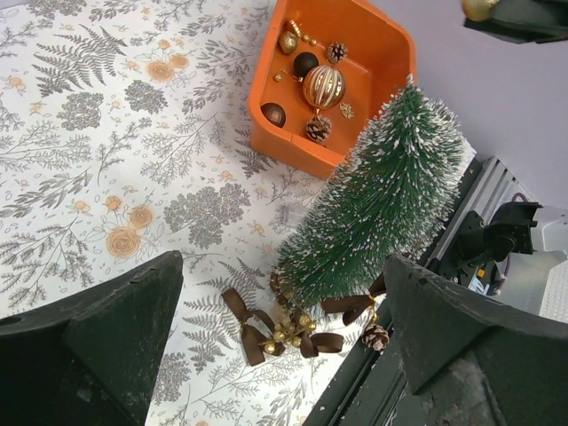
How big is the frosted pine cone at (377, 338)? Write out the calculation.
Actual size ≈ 4.0 cm
Edge pixels: (363, 331), (387, 343)
Apparent size = √((387 - 363)² + (343 - 331)²) = 27 px
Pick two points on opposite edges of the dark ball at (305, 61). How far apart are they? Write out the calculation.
Actual size ≈ 4.8 cm
Edge pixels: (293, 72), (314, 55)
Apparent size = √((314 - 293)² + (72 - 55)²) = 27 px
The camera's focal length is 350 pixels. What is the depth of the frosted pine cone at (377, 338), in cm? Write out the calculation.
Distance from the camera = focal length × actual size / apparent size = 350 × 4.0 / 27 = 51.9 cm
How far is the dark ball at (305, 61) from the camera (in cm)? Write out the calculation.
Distance from the camera = focal length × actual size / apparent size = 350 × 4.8 / 27 = 62.2 cm
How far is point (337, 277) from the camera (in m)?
0.317
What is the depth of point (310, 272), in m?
0.346
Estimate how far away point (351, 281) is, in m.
0.310
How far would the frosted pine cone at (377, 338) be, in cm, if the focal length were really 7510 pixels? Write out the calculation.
Distance from the camera = focal length × actual size / apparent size = 7510 × 4.0 / 27 = 1112.6 cm
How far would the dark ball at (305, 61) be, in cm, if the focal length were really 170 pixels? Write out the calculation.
Distance from the camera = focal length × actual size / apparent size = 170 × 4.8 / 27 = 30.2 cm
